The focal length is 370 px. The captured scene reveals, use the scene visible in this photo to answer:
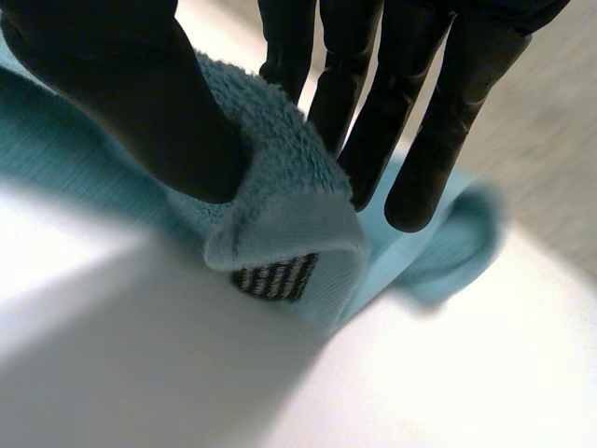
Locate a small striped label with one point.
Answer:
(275,276)

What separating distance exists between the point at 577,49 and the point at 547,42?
4.1 centimetres

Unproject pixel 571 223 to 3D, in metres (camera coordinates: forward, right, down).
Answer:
(0.590, 0.448, 0.004)

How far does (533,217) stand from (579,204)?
0.066m

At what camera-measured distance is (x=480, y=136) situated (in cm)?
60.7

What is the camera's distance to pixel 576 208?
0.580 meters

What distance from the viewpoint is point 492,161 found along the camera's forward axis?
61.1 cm

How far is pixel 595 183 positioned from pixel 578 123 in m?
0.096

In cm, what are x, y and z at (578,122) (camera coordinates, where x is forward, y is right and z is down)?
(54.5, 42.4, -14.7)

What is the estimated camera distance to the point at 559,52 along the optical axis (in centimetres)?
52.9

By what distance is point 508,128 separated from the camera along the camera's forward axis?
23.05 inches

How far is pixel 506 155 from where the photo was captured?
599 millimetres

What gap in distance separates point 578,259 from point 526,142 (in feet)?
0.695

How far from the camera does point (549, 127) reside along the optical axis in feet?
1.843

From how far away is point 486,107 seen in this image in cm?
58.8
